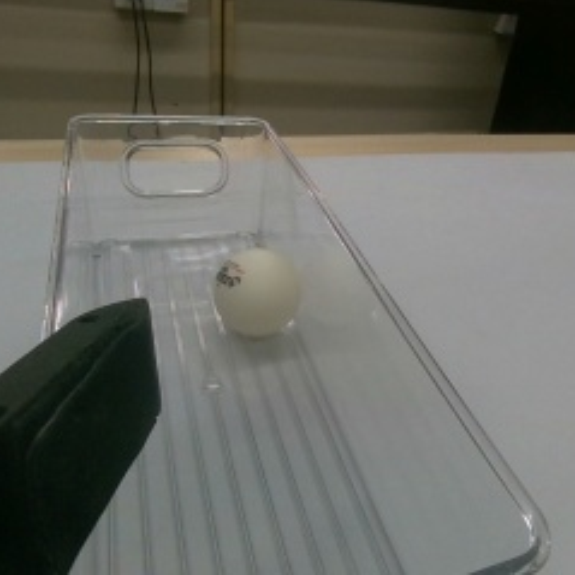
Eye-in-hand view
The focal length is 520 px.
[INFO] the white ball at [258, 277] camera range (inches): 9.2
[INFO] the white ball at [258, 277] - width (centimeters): 3.8
